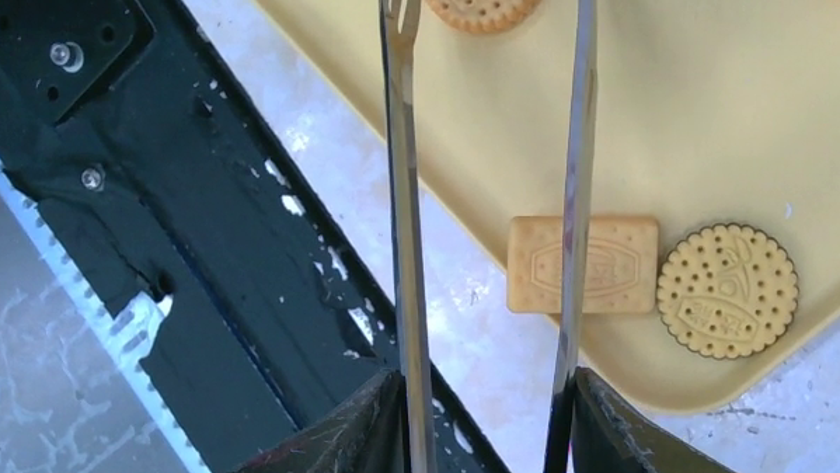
If you were aiming the camera, would you swing it right or left to put the rectangular biscuit dead centre?
Answer: right
Would swinging the camera left bring the rectangular biscuit closer to the middle of the image?
Answer: no
